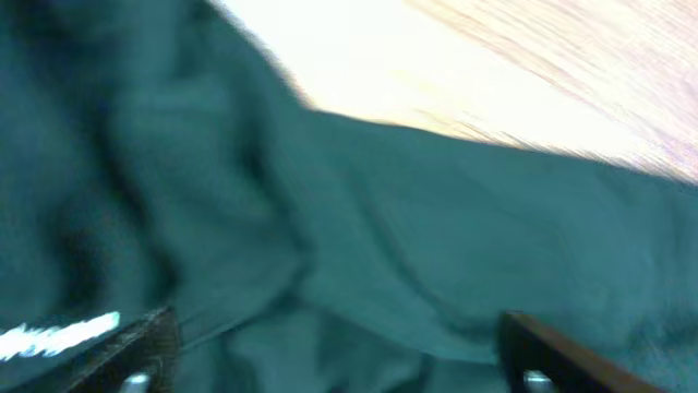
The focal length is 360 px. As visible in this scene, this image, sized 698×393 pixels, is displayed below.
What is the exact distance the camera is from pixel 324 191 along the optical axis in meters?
0.194

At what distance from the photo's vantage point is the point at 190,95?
0.617 feet

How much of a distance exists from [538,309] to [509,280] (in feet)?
0.080

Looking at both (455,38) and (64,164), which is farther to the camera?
(455,38)

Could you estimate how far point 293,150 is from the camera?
0.194m

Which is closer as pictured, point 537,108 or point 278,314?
point 278,314

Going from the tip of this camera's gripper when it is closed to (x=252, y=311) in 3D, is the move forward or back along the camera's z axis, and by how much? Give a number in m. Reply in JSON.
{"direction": "forward", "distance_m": 0.086}

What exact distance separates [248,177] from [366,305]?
0.094 meters

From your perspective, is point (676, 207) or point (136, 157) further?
point (676, 207)

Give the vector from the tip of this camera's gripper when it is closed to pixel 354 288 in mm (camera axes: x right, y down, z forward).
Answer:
(5, 15, 95)

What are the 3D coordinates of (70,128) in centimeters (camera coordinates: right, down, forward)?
(-14.0, -3.4, 17.8)

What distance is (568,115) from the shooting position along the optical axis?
21.3cm

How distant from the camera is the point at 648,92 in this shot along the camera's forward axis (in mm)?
218

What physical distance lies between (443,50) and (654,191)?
0.159 metres

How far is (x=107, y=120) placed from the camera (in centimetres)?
18.1

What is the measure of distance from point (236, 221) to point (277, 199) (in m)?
0.025

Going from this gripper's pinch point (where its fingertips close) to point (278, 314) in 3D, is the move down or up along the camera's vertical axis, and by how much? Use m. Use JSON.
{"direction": "down", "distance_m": 0.027}

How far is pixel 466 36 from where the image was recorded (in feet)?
0.678

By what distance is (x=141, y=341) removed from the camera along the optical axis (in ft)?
0.245

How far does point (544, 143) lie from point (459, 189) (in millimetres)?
61

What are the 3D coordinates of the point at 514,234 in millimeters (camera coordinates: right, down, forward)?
(99, 23, 208)

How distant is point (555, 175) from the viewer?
8.33 inches

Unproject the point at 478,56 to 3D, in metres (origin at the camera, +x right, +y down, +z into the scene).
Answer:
(0.078, -0.082, 0.207)

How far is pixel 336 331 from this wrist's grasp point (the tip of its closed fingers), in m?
0.100

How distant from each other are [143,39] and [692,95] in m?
0.328
